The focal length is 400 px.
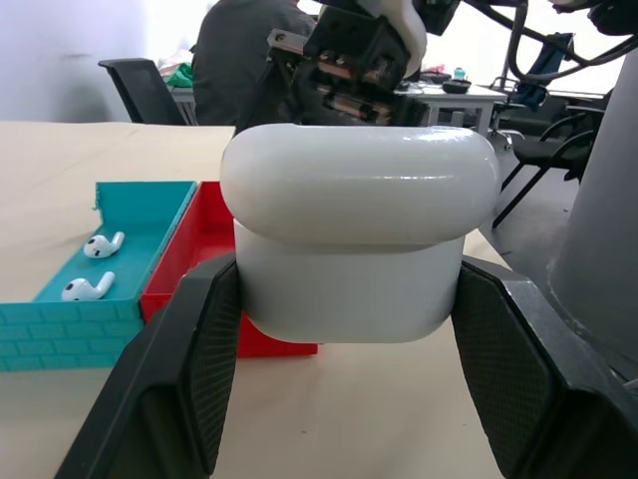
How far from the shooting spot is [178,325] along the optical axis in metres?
0.066

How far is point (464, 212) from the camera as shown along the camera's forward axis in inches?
2.86

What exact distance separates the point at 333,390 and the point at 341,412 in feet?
0.042

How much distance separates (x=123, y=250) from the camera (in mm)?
291

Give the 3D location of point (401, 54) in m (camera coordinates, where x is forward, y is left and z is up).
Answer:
(0.189, -0.040, 0.090)

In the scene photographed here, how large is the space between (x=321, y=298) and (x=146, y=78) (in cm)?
113.9

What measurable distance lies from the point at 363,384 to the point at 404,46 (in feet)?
0.532

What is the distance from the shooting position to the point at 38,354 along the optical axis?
0.608 feet

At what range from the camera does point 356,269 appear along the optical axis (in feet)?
0.270

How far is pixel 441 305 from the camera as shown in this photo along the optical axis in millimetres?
89

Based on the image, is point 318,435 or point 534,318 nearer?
point 534,318

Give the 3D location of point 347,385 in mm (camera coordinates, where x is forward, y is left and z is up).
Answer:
(183, -14, -67)

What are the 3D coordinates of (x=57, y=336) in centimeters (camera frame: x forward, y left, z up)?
(18.1, 12.1, -4.5)

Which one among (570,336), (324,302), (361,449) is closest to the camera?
(570,336)

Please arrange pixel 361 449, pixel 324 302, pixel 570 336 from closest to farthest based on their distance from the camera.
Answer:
pixel 570 336
pixel 324 302
pixel 361 449

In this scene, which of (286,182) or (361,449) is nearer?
(286,182)

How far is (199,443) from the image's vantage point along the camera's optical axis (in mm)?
65

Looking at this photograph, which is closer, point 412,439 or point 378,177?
point 378,177

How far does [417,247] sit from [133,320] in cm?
14.7

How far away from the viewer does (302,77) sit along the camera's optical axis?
0.649 ft

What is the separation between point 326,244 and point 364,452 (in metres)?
0.108

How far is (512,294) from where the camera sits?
0.072 m
